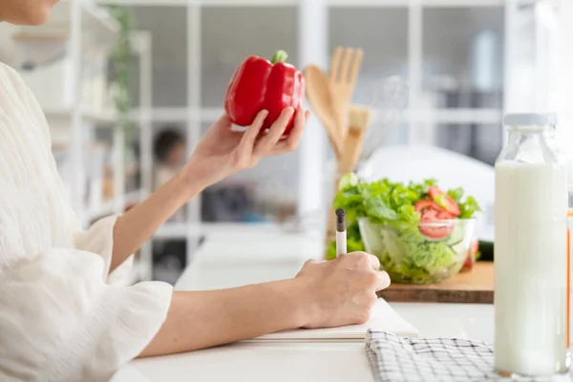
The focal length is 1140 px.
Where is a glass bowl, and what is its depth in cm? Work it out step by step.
Pixel: (419, 248)
Opposite edges: (365, 247), (471, 248)
Size in pixels = √((471 - 365)² + (248 - 247)²) = 106 px
Physical size ≈ 13.8 cm
Distance from the camera = focal length · physical size / size in pixels = 1140 · 13.8 / 106 = 148.4 cm
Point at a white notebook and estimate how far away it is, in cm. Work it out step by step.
Pixel: (350, 331)
Opposite edges: (248, 341), (407, 322)
Size in pixels = √((407 - 248)² + (341 - 322)²) = 160 px
Physical size ≈ 17.3 cm
Distance from the camera = focal length · physical size / size in pixels = 1140 · 17.3 / 160 = 123.3 cm
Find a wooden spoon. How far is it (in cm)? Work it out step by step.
Pixel: (323, 104)
Opposite edges: (309, 65), (340, 157)
Size in pixels = √((340 - 309)² + (157 - 65)²) = 97 px
Physical size ≈ 15.7 cm
Distance from the camera = focal length · physical size / size in pixels = 1140 · 15.7 / 97 = 184.5 cm
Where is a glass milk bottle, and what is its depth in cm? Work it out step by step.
Pixel: (530, 249)
Opposite edges: (530, 116), (532, 373)
Size in pixels = √((532 - 530)² + (373 - 116)²) = 257 px
Physical size ≈ 23.8 cm
Distance from the camera = focal length · physical size / size in pixels = 1140 · 23.8 / 257 = 105.6 cm
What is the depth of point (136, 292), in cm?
116.2
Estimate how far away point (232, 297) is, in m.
1.204
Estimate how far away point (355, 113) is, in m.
1.810
